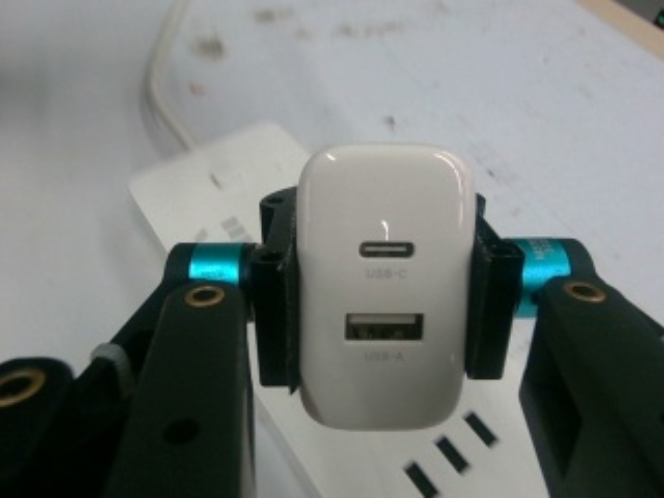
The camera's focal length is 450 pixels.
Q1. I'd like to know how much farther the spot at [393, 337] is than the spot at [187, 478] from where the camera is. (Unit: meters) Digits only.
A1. 0.040

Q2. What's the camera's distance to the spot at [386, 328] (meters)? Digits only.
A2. 0.082

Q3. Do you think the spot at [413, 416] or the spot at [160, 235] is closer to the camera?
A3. spot at [413, 416]

